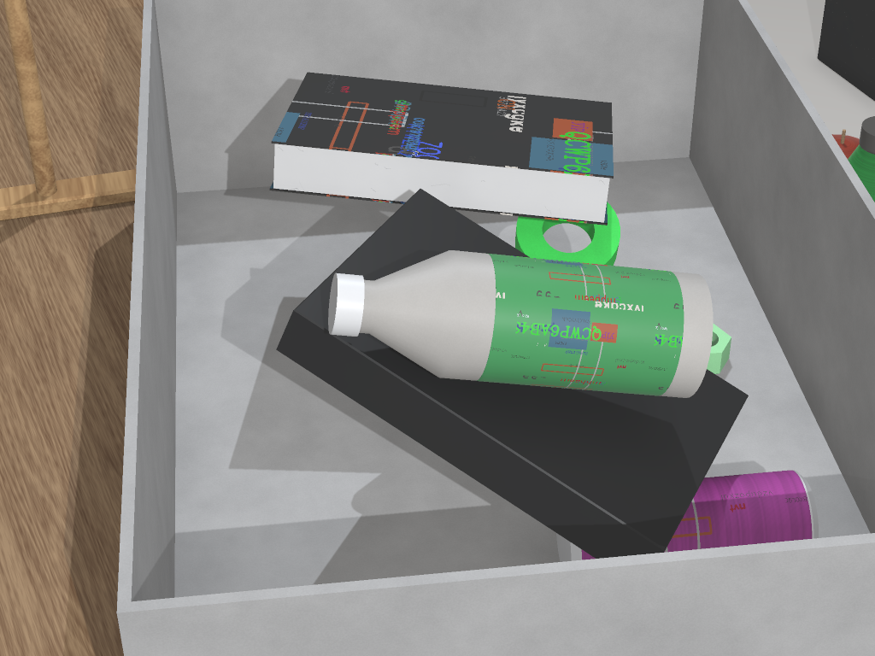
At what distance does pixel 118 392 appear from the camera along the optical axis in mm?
1053

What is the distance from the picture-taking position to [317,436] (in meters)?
1.01

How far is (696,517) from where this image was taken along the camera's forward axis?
88.1 centimetres

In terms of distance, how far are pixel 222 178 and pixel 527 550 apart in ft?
1.44

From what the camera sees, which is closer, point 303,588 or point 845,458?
point 303,588

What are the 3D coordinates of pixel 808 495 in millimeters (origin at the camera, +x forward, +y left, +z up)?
(890, -198, -89)

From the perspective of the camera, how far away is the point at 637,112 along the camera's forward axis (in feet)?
4.09

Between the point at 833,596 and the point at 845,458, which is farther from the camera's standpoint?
the point at 845,458

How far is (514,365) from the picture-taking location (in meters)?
0.81

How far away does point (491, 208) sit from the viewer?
3.225 ft

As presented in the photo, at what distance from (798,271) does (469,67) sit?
12.12 inches

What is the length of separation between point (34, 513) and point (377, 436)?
0.21 metres

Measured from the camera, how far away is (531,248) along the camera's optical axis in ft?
3.32

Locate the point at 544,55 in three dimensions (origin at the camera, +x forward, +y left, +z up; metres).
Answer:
(1.211, -0.078, 0.197)

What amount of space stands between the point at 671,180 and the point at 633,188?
3.1 cm

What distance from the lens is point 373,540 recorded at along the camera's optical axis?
3.079ft

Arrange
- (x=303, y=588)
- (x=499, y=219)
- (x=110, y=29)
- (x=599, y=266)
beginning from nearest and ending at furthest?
(x=303, y=588) → (x=599, y=266) → (x=499, y=219) → (x=110, y=29)
